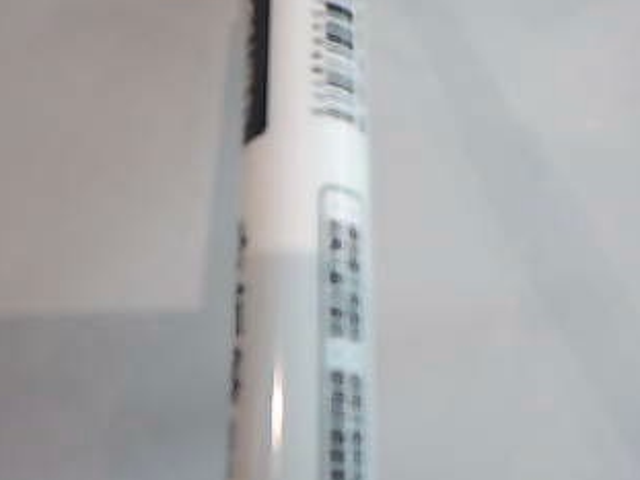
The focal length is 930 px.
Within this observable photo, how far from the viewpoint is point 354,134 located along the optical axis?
113 mm

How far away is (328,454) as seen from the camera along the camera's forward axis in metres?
0.10

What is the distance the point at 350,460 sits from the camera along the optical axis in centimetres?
9.6

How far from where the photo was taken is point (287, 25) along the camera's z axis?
0.12m

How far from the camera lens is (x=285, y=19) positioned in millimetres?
118

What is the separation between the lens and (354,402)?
0.325 ft
